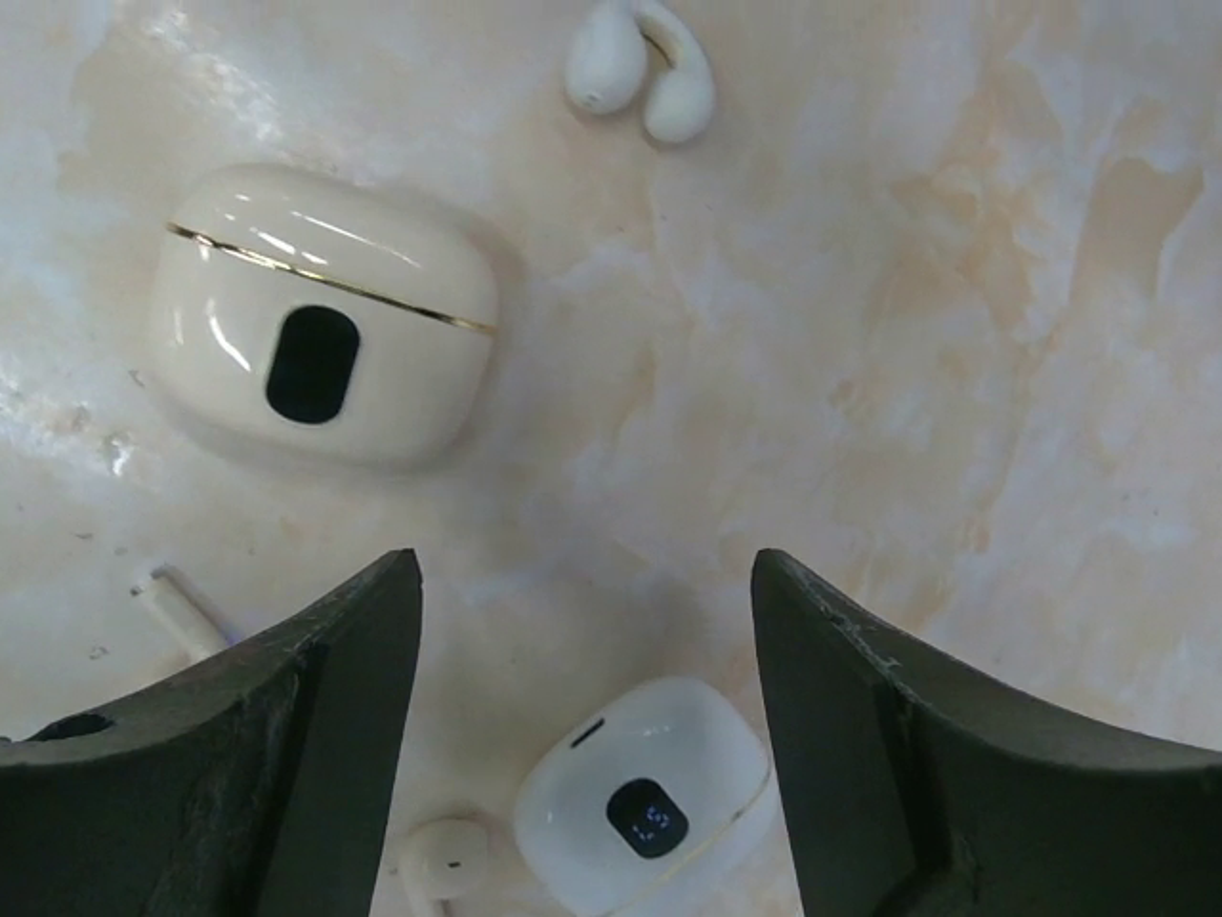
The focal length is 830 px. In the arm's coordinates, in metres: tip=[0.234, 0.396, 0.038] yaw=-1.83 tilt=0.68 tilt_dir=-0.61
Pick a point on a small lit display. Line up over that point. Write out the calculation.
Small lit display: pixel (648, 805)
Spot straight below the gripper: (557, 538)
Error right in the image: about 0.013 m
Error up in the image: about -0.048 m
Image right, in the arm's axes = (cos(yaw), sin(yaw)) = (cos(-1.83), sin(-1.83)) = (-0.256, -0.967)
Image up, in the arm's axes = (-sin(yaw), cos(yaw)) = (0.967, -0.256)
Move = error right * image right + error up * image up = 0.013 * (-0.256, -0.967) + (-0.048) * (0.967, -0.256) = (-0.050, 0.000) m
Goal = tip + move = (0.234, 0.396) + (-0.050, 0.000) = (0.184, 0.396) m
Length of the move = sqrt((-0.050)^2 + 0.000^2) = 0.050 m
Lined up already (within 0.02 m)? 0.050 >= 0.02, so no
